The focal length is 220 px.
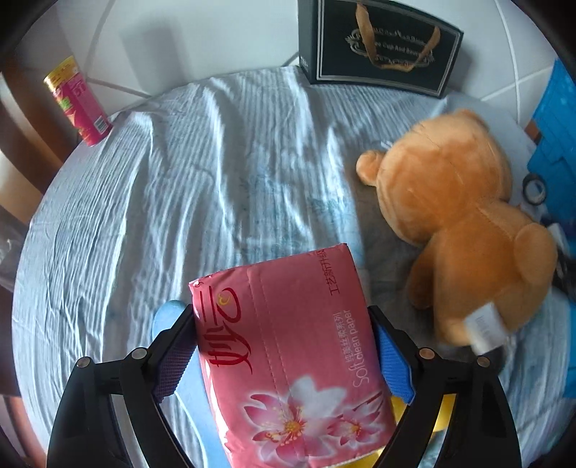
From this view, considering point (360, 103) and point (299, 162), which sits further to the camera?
point (360, 103)

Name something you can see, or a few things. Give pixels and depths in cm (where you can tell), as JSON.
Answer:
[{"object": "pink tissue pack", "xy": [288, 346], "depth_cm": 9.0}, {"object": "blue crate", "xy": [556, 144]}, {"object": "plush orange-brown teddy bear", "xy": [464, 230], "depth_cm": 10.5}, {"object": "black gift bag", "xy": [378, 47]}, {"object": "tape roll", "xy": [535, 189]}, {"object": "wrinkled pale blue cloth", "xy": [180, 187], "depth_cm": 21.3}]

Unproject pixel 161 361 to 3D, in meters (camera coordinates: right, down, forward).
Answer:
(-0.045, 0.043, 0.065)

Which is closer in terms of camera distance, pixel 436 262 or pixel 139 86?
pixel 436 262

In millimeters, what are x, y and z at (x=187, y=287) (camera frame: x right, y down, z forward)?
(-81, 35, 170)

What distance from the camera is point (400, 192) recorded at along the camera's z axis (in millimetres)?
139

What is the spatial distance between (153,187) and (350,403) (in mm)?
264

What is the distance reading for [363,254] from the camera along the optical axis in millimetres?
173

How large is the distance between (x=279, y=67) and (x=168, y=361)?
469 mm

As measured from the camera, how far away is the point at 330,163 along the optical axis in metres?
0.21

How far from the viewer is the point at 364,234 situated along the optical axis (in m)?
0.18

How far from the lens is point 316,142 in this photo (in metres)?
0.23

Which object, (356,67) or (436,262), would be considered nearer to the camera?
(436,262)

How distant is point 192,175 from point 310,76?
251mm

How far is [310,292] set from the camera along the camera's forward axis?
3.90 inches

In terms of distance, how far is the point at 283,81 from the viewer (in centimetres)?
29.8

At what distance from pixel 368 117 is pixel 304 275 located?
260 mm

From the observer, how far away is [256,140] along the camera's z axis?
23.5 cm
